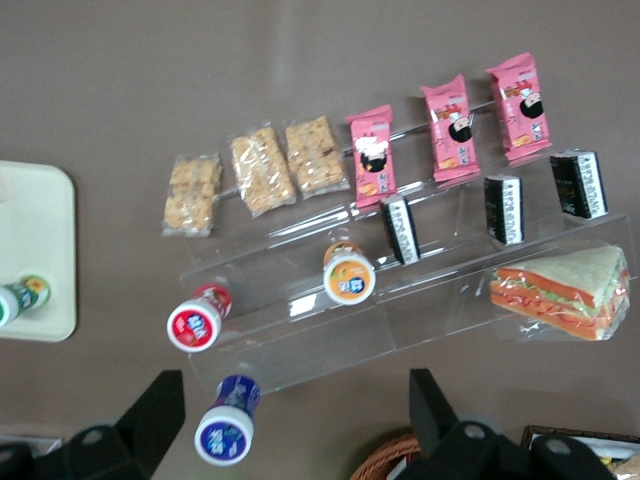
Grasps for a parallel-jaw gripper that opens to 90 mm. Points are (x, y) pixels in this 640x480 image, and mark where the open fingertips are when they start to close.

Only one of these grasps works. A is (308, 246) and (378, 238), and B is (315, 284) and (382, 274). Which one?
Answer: B

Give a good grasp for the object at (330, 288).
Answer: [[315, 281], [380, 264]]

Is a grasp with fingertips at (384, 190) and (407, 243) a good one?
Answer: No

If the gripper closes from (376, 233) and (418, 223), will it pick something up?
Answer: Yes

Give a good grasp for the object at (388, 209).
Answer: [[376, 234], [418, 222]]

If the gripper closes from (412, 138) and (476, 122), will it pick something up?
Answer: Yes

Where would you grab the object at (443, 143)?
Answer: [[416, 140], [473, 132]]

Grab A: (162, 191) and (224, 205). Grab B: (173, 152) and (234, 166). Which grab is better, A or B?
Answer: A

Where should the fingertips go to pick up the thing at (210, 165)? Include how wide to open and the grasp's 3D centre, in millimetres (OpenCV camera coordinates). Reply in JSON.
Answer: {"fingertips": [[163, 191], [223, 197]], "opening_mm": 83, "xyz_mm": [-180, -64, 532]}

